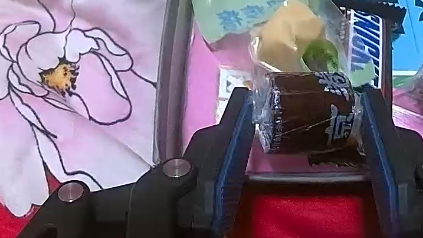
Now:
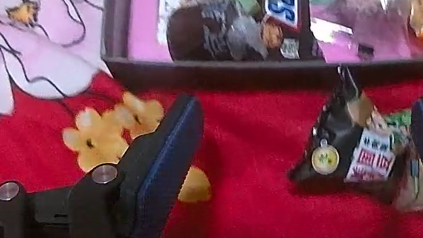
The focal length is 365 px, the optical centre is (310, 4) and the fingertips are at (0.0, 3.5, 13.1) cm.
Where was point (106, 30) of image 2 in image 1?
[159, 119]
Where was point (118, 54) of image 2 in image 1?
[173, 151]
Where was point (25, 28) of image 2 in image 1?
[60, 102]
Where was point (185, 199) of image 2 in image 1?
out of view
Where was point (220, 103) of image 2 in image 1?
[289, 210]
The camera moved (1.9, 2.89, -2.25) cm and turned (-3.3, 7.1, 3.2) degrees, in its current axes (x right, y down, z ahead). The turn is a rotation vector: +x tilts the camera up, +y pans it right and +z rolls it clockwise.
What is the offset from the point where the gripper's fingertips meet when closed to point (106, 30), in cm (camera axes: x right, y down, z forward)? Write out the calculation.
Same point in image 1: (159, 119)
Lens distortion: too large to triangulate
Depth by eye ~ 12.8 cm
Right of the camera ~ -8.1 cm
Down from the camera ~ 1.0 cm
Offset = (right, down, depth) - fingertips = (-8.1, 1.0, 12.8) - (0.0, 3.5, 13.1) = (-8.1, -2.5, -0.3) cm
Is that point where the fingertips would close? no
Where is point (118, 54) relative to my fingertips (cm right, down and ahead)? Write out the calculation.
Same point in image 1: (173, 151)
Lens distortion: too large to triangulate
Depth by eye ~ 13.7 cm
Right of the camera ~ -8.1 cm
Down from the camera ~ 2.1 cm
Offset = (right, down, depth) - fingertips = (-8.1, 2.1, 13.7) - (0.0, 3.5, 13.1) = (-8.1, -1.4, 0.6) cm
Is that point where the fingertips would close? no
